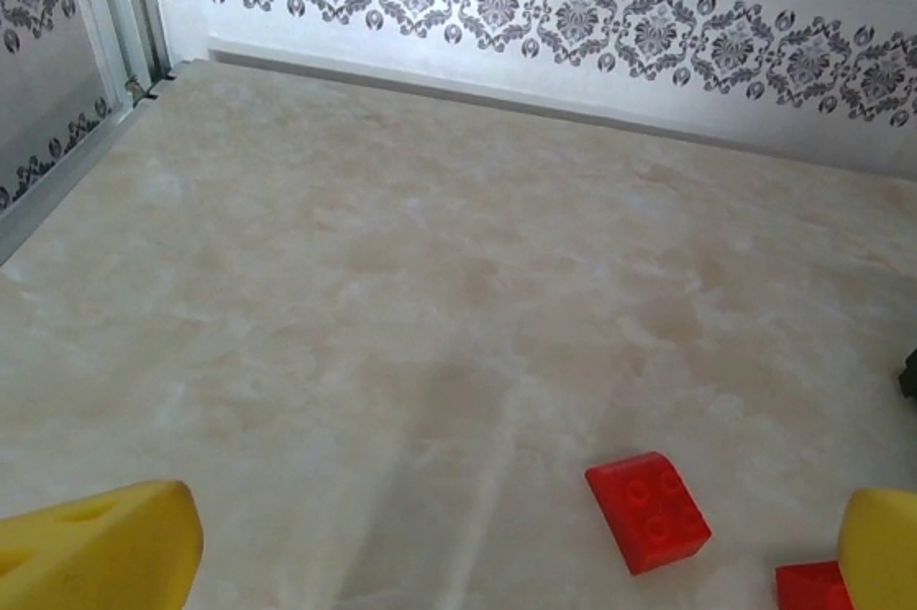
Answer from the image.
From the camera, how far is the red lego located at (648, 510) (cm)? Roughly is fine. Roughly 26 centimetres
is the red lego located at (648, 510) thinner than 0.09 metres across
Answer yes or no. Yes
